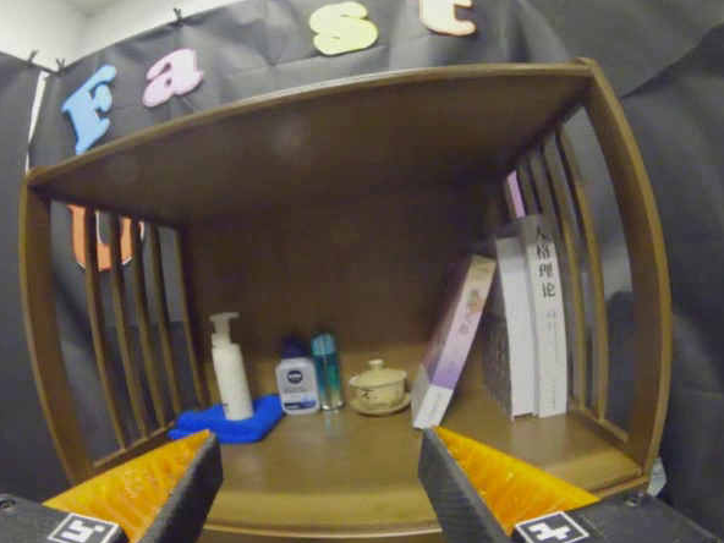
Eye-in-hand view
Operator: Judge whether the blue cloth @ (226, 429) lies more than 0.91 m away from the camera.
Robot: no
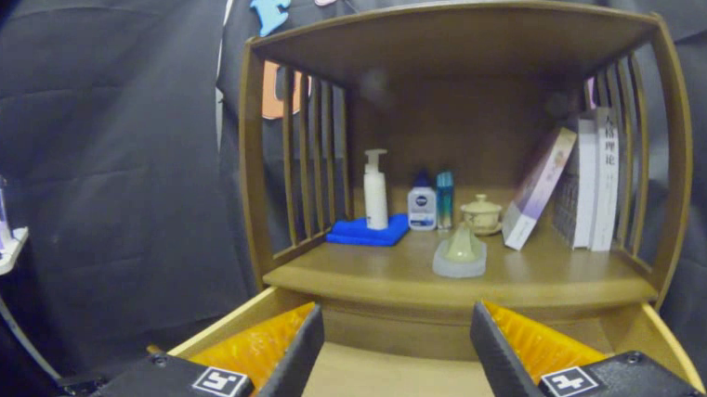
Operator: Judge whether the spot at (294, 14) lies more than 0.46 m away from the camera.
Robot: yes
